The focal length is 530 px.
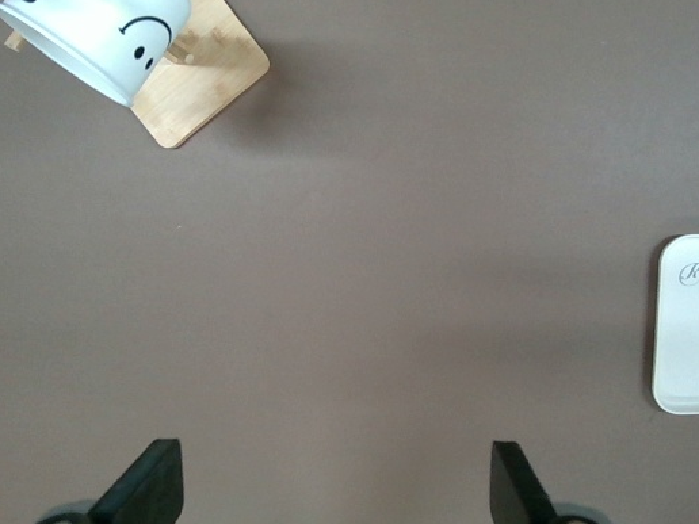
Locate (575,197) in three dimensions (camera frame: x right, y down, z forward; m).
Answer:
(0.265, -0.076, 0.606)

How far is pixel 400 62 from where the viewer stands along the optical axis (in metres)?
0.601

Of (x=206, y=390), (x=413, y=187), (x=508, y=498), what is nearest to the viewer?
(x=508, y=498)

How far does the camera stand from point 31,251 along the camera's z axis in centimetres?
65.5

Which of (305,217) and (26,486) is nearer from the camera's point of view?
(305,217)

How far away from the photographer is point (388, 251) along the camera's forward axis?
24.72 inches

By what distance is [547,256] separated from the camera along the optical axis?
2.022 feet

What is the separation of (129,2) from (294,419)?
49.1cm

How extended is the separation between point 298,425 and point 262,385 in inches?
2.74

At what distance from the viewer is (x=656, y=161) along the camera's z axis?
1.952 ft

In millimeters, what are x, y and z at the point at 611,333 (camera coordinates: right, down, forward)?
(319, 87, 622)

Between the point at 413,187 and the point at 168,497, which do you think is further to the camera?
the point at 413,187

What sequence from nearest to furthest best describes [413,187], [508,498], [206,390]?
[508,498] < [413,187] < [206,390]

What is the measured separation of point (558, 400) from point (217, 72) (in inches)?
22.24

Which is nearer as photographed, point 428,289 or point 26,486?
point 428,289

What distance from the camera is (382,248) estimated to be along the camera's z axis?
62.8 centimetres

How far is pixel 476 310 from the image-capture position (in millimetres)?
630

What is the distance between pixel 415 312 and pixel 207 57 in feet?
1.248

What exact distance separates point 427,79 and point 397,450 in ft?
1.484

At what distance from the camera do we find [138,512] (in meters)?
0.124

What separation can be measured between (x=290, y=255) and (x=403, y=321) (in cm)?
15.8

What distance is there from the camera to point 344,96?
610 millimetres

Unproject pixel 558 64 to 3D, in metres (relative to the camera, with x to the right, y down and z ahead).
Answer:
(0.238, -0.225, 0.589)
